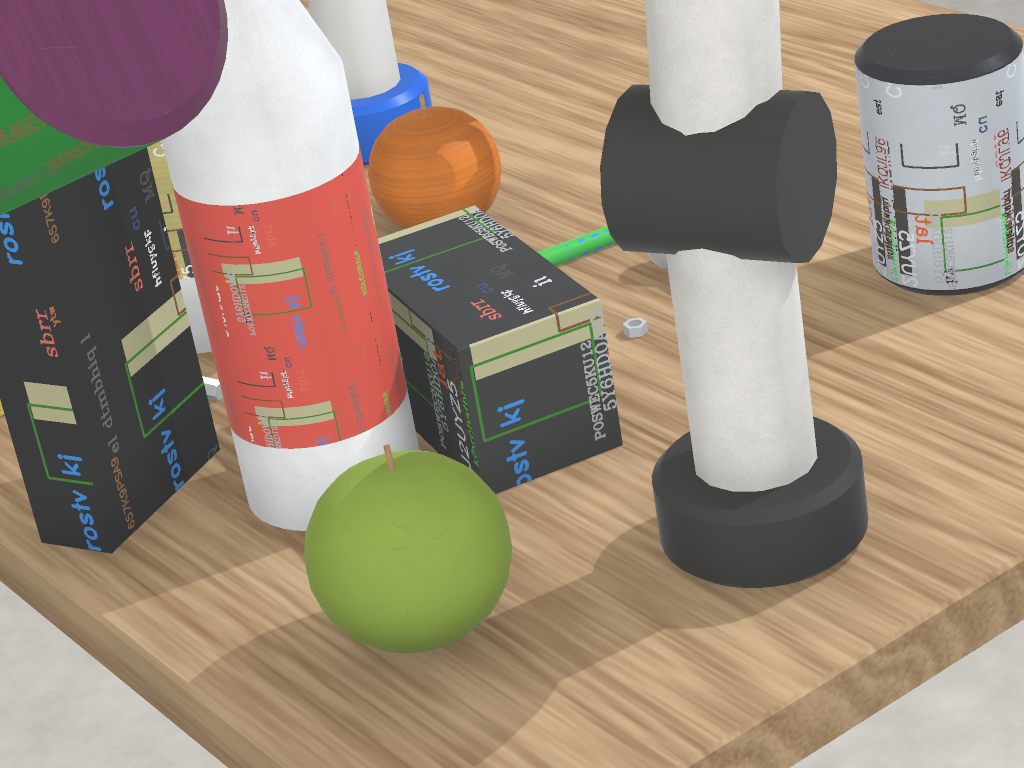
Checking: how far is the can at <944, 152> from the box at <498, 350> in m? No need to be exact.
about 0.23 metres

If I drew a straight line from the nut at <635, 327> to the spot at pixel <153, 226>, how long would it be in m? No need to be exact.
about 0.23 metres

What distance is the box at <498, 350> from the camera at in m? No need to be exact.
about 1.01 metres

From this vantage point, how far off is the nut at <635, 327> in m? No need to be exact.
about 1.13 metres

What's the camera's distance to the spot at pixel <585, 326> in m? No need to be exact.
about 1.02 metres

